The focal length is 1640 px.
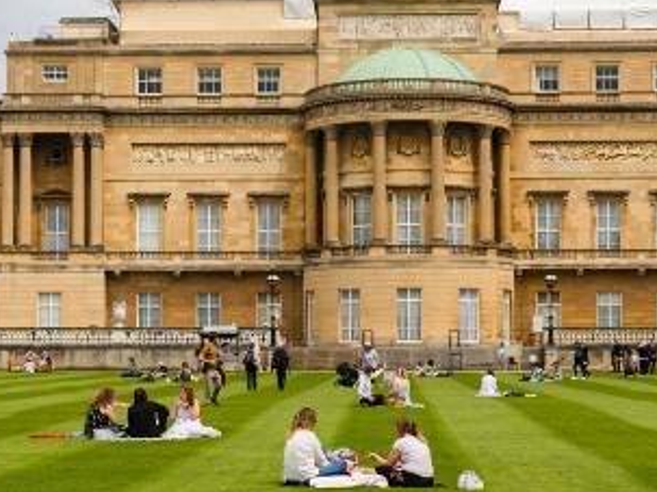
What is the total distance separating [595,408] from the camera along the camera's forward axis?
131ft

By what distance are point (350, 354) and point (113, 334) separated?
11.6m

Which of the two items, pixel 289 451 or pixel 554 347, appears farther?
pixel 554 347

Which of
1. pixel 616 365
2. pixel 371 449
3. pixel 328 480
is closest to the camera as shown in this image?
pixel 328 480

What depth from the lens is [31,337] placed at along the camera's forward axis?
259ft

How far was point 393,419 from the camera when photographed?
36.6m

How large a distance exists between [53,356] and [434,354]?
17.6 metres

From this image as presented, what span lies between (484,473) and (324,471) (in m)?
2.84

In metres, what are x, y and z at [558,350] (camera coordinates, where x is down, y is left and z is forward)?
(4.65, -10.25, 72.76)

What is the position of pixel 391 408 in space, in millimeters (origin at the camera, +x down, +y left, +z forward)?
(4036, -1562, 40670)

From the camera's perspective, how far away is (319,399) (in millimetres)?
45314

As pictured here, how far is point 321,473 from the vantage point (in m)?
22.5

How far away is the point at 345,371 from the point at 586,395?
356 inches

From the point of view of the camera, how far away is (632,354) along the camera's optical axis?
70.2 metres

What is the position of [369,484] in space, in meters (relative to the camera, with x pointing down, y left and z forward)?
(3.28, -0.57, 22.55)

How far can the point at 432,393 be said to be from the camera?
4947 cm

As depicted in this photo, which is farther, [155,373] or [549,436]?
[155,373]

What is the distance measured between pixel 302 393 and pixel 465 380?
43.7ft

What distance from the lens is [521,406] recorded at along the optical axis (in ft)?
135

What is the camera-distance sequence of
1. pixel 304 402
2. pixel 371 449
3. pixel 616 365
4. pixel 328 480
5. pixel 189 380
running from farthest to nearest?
pixel 616 365 > pixel 189 380 > pixel 304 402 > pixel 371 449 > pixel 328 480

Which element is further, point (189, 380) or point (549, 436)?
point (189, 380)

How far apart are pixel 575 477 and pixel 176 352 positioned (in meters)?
51.8

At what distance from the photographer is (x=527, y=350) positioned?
78001mm
